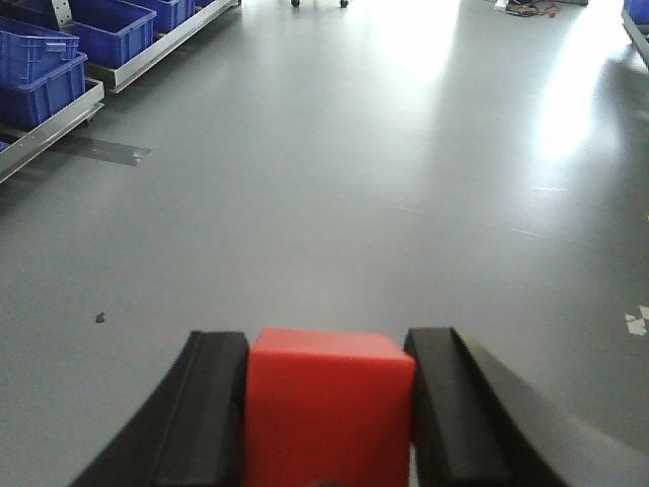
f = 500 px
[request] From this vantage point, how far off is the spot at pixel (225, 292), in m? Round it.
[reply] I'd say 1.50 m.
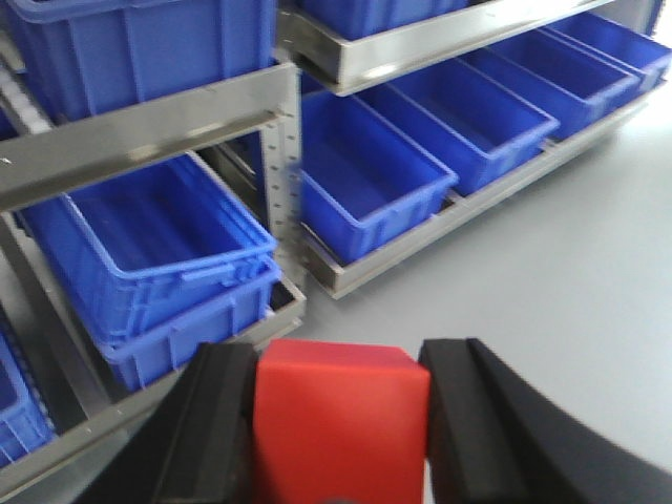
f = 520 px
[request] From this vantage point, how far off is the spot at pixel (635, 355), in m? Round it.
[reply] I'd say 1.34 m.
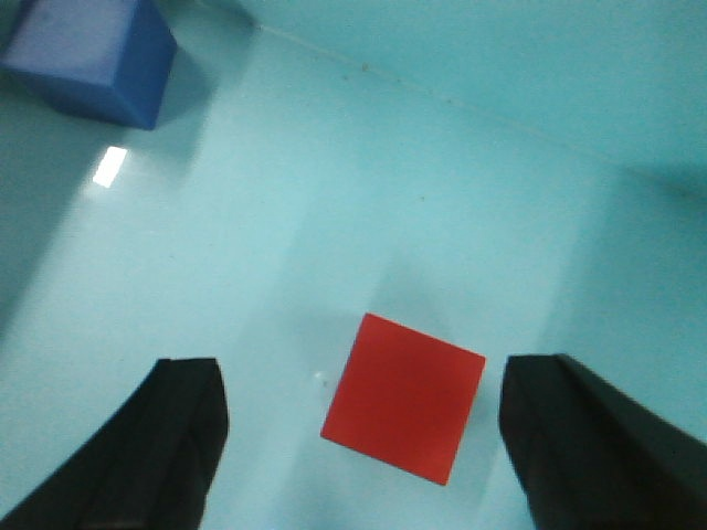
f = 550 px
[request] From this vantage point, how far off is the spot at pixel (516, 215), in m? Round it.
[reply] I'd say 0.20 m.
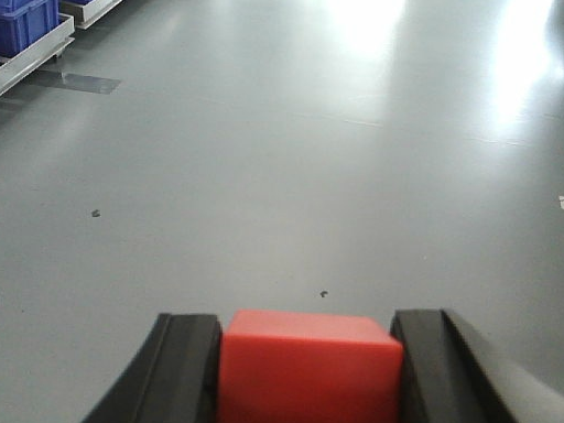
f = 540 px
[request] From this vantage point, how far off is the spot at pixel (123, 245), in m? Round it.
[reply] I'd say 1.62 m.
